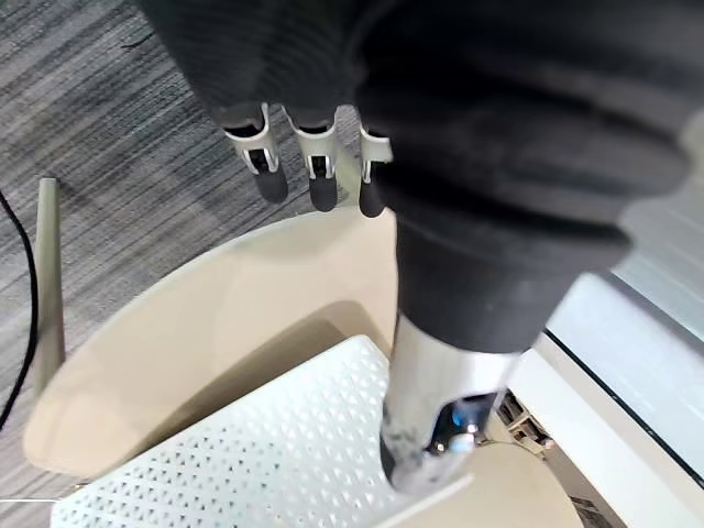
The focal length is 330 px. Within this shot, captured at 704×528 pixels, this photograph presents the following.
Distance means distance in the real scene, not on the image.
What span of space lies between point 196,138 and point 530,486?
2.131ft

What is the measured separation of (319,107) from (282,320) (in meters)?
0.213

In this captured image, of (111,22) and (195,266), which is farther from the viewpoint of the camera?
(111,22)

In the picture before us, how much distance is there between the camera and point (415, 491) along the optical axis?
98 mm

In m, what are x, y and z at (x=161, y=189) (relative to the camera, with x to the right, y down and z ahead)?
(-0.316, -0.134, 0.526)

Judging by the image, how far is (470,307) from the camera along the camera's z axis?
61 mm

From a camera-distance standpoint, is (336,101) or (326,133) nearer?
(336,101)

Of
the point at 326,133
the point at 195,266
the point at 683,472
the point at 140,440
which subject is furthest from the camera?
the point at 683,472

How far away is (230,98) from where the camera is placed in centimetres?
6.6

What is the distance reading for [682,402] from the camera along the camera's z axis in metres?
0.379

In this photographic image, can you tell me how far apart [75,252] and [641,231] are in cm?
76.5

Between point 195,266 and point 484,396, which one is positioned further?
point 195,266

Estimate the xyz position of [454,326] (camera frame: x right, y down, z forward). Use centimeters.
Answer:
(1.8, 1.0, 6.4)

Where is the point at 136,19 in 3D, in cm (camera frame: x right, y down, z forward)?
(-27.5, -31.3, 40.5)

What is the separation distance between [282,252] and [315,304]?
0.203 ft

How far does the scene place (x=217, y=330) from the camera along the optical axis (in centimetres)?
23.5

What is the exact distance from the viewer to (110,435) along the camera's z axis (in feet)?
0.802

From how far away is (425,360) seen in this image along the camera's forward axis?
73mm

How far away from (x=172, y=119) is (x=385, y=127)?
54.2 centimetres

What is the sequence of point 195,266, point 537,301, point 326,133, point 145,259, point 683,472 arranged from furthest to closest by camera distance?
1. point 145,259
2. point 683,472
3. point 195,266
4. point 326,133
5. point 537,301

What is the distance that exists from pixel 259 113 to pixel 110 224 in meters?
0.573

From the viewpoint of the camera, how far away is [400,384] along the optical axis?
8.2 cm

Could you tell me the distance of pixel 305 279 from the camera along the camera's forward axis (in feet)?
0.807
